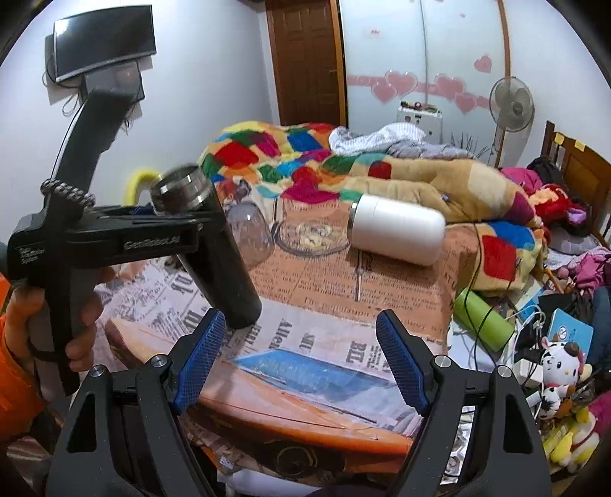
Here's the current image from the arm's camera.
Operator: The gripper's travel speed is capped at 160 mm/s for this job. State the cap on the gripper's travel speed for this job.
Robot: 160 mm/s
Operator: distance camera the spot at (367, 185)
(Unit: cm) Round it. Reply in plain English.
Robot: Along the camera's viewing axis, the spot at (367, 185) is 68 centimetres out.
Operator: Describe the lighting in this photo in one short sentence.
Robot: The room is brightly and fairly evenly lit.
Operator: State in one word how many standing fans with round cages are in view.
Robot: One
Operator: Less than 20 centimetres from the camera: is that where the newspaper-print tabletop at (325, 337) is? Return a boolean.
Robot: false
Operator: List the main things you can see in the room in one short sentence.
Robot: There is a newspaper-print table, a black cylinder, a white cylinder, a green cylinder, a colourful blanket, a fan, a wall-mounted screen, a brown door and a cow plush toy.
